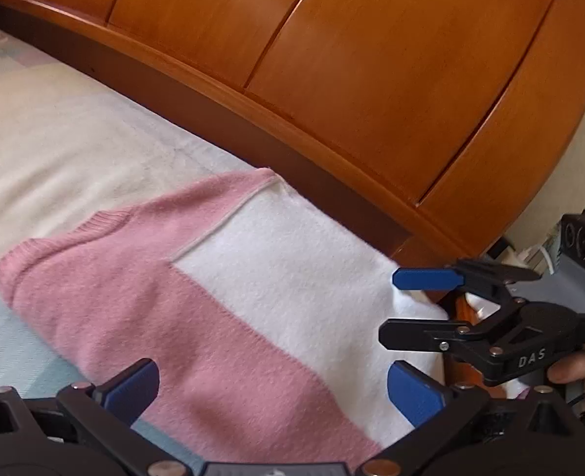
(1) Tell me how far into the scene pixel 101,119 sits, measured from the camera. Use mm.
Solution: Estimated at 369 millimeters.
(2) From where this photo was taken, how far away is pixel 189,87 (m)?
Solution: It's 0.457 meters away.
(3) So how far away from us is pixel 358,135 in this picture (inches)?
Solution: About 17.7 inches from the camera.
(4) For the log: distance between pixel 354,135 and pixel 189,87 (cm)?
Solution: About 23.0 centimeters.
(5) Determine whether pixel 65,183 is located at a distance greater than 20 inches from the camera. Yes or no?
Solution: no
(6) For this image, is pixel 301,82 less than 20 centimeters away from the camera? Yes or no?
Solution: no
